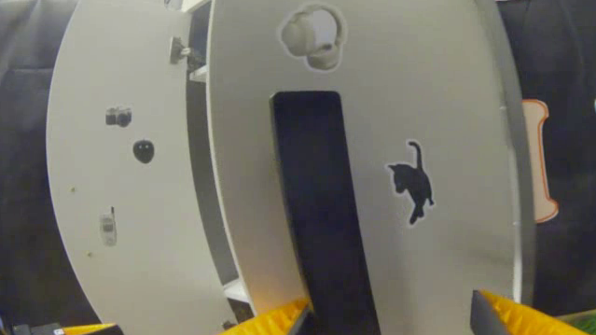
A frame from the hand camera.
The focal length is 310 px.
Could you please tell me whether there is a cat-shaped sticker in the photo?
Yes, there is.

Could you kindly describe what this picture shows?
Orange gripper fingers are in front of white panels decorated with small stickers, with a long dark bar on the nearer panel and a dark background behind.

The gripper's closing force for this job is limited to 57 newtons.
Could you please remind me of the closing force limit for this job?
57 newtons

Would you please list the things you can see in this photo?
White panels, stickers, a long dark bar, a metal hinge, orange gripper fingers

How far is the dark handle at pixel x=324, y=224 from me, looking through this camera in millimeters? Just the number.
125

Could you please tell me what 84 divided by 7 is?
12

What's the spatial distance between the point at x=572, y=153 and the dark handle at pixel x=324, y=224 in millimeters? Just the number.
627

